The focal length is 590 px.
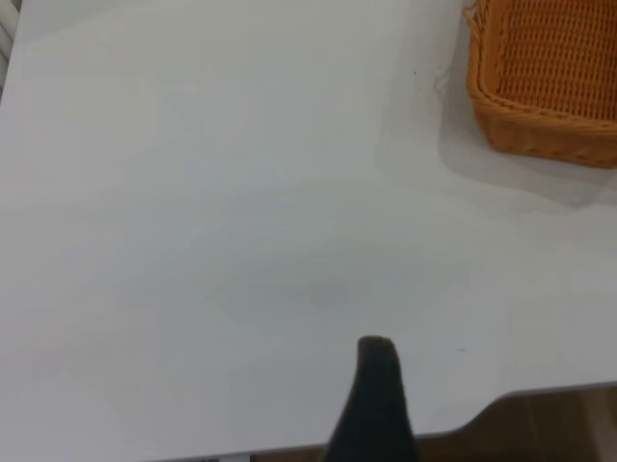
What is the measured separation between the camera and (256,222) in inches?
21.24

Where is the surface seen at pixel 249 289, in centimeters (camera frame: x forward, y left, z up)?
(50.9, 5.7, -4.4)

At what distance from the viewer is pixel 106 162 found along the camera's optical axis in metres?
0.579

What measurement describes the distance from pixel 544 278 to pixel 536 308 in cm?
2.9

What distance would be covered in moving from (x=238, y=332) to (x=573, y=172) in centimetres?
33.6

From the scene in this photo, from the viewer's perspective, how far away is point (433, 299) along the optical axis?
497 mm

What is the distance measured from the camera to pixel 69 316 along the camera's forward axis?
0.506m

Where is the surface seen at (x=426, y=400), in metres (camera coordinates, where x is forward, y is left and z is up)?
(0.458, -0.086, -0.126)

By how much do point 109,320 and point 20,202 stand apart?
158mm

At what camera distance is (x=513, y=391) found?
1.504 ft

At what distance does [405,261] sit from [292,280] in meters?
0.100

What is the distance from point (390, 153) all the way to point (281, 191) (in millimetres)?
112

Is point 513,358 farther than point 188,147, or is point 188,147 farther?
point 188,147

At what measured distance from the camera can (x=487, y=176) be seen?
551 millimetres

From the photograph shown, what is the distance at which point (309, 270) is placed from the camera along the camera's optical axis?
0.515m

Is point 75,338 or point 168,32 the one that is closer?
point 75,338

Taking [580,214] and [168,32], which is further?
[168,32]

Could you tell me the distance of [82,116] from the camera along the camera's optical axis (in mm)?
606

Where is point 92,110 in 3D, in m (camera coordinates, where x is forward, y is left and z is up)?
(0.610, 0.228, 0.131)

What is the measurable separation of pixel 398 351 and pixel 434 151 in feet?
0.664

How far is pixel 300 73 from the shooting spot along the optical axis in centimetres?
62.1
